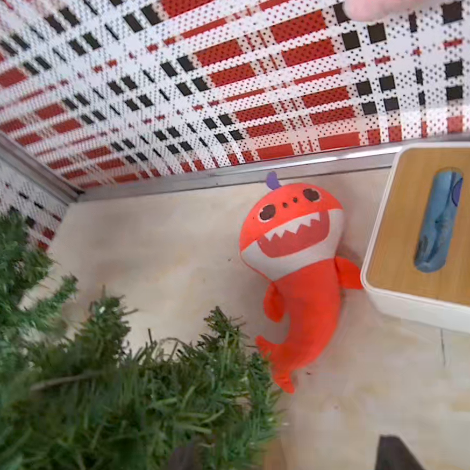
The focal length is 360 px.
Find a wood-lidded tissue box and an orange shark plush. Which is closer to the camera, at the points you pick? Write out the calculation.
Wood-lidded tissue box: at (440, 239), depth ~ 35.5 cm
Orange shark plush: at (295, 267), depth ~ 39.2 cm
Compare the depths: 35.5 < 39.2
Closer: wood-lidded tissue box
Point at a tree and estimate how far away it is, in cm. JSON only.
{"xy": [44, 423], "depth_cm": 17.2}
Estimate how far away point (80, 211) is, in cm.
77.8
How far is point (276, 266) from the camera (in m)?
0.401
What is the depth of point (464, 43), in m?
0.411
